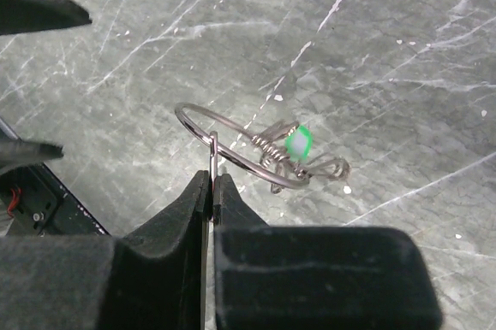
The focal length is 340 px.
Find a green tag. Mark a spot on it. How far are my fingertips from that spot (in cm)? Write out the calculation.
Where the fingertips would meet: at (221, 175), depth ≈ 14.9 cm
Green tag: at (299, 143), depth ≈ 33.3 cm
Ahead = object depth − fingertip depth = 33.3 − 14.9 = 18.4 cm
Right of the fingertips ≈ 7.3 cm
Down from the fingertips ≈ -1.1 cm
Straight-line distance = √(ahead² + right² + down²) = √(18.4² + 7.3² + (-1.1)²) = 19.8 cm
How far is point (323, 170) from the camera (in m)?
0.327
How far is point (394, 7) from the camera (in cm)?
30.9
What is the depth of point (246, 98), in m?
0.356
